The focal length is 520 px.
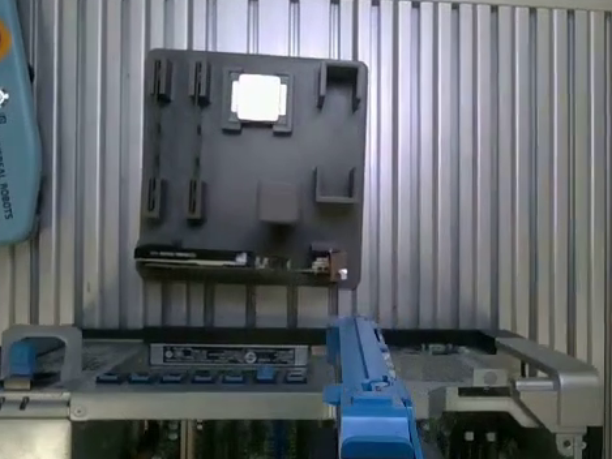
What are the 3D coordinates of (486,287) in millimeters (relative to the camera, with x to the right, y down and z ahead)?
(177, 57, 493)

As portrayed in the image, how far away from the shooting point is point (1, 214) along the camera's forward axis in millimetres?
448

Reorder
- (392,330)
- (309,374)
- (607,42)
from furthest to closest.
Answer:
(607,42) > (392,330) > (309,374)

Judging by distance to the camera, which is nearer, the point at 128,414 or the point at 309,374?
the point at 128,414

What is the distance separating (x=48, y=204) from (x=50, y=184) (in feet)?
0.059

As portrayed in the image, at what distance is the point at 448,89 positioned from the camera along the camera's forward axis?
1.637 ft

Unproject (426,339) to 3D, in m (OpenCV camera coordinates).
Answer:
(0.112, 0.102, 0.469)

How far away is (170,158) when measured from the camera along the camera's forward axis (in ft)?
1.567

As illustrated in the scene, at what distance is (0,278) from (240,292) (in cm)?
21.9

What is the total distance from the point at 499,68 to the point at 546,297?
233 millimetres

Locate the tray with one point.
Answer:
[255,187]

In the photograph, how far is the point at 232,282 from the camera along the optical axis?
1.592ft

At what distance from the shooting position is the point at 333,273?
0.433m

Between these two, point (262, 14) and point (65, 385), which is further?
point (262, 14)

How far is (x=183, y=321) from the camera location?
48.4cm

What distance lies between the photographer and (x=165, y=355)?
0.463 m

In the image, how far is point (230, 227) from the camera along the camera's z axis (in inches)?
18.77

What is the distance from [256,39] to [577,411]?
0.415m
